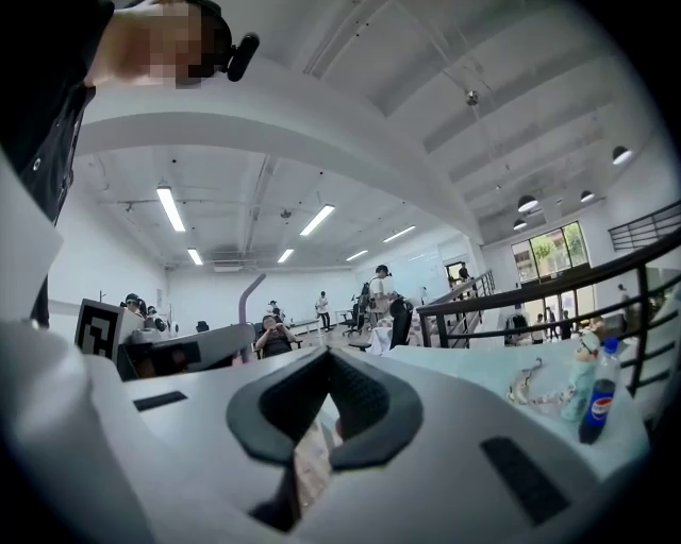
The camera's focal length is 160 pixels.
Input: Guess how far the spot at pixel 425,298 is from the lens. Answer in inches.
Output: 100.2 in
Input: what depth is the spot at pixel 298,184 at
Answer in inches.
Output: 121.0 in
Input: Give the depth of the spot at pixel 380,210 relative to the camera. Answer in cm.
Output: 485.5 cm
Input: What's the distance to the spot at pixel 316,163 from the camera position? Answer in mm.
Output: 1011 mm
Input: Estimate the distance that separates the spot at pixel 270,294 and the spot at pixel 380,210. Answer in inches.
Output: 184.4 in
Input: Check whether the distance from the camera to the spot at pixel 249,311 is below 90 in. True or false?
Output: False
